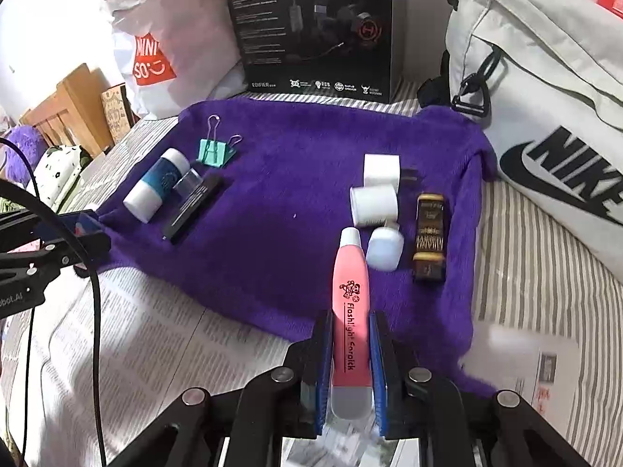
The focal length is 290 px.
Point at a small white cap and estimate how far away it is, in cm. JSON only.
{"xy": [385, 248], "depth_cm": 18.7}
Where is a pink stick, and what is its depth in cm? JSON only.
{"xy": [351, 302], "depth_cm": 12.1}
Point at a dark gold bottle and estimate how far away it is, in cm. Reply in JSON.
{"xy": [429, 236], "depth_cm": 20.2}
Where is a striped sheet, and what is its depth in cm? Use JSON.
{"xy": [555, 302], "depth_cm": 18.2}
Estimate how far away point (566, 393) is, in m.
0.135
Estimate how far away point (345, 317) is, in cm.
11.8
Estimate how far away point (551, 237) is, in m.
0.213
